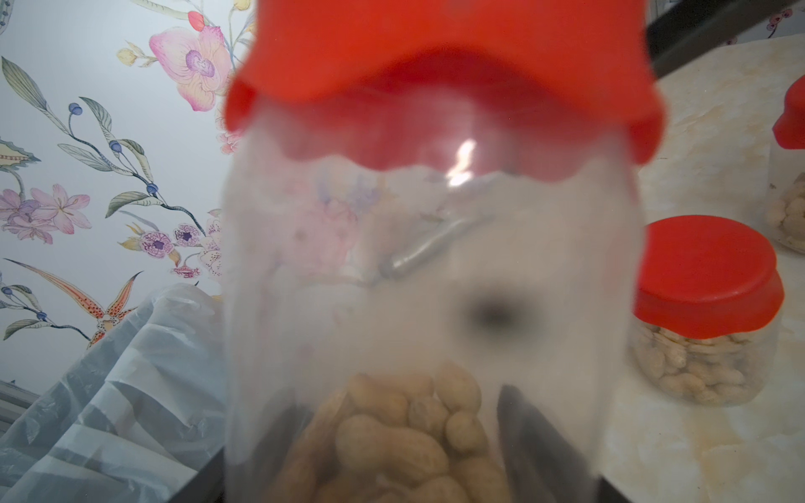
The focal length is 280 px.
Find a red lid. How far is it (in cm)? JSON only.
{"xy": [711, 285], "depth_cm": 14.9}
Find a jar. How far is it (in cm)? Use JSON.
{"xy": [705, 329], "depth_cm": 14.9}
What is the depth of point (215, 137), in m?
0.394
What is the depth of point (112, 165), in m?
0.365
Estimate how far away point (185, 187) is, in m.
0.400
